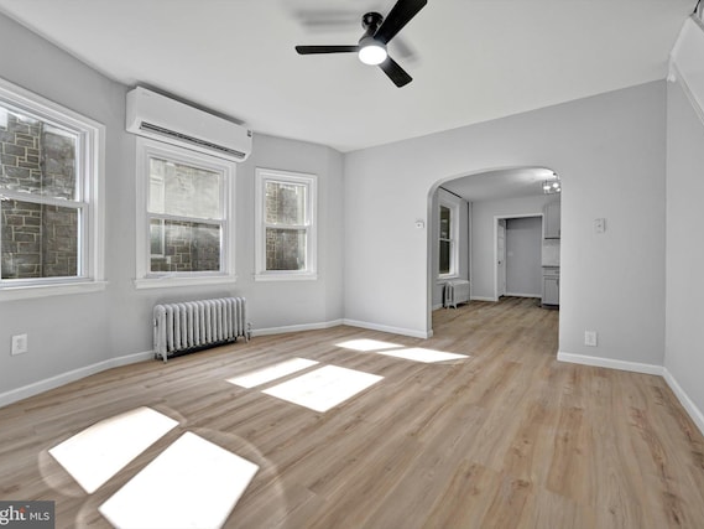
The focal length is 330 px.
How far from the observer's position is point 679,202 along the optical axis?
251cm

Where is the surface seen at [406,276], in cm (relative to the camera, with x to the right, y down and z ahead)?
(78, 18, 460)

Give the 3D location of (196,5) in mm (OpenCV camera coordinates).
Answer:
(-1036, -1730, 2232)

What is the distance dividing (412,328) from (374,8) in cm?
360

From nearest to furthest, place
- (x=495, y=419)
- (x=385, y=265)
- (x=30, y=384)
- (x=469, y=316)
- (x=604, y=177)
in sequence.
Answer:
(x=495, y=419), (x=30, y=384), (x=604, y=177), (x=385, y=265), (x=469, y=316)

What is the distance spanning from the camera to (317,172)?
493cm

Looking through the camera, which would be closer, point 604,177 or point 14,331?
point 14,331

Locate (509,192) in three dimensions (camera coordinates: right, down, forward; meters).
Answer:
(3.67, -1.67, 7.44)

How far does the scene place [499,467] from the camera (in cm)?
169

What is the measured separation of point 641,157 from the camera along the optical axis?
2.96m

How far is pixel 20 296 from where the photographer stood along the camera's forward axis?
8.37 ft

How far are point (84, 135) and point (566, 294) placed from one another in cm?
495

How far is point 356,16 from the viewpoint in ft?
7.52

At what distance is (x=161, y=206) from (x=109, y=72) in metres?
1.29

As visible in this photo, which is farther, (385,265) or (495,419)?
(385,265)

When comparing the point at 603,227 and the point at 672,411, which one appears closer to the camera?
the point at 672,411

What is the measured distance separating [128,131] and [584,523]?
4485mm

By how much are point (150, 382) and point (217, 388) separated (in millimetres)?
668

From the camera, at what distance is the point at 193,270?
4022 millimetres

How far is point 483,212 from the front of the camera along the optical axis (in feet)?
28.2

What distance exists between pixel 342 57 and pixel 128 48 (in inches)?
68.6

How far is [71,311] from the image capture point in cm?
293

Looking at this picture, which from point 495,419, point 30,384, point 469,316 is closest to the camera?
point 495,419
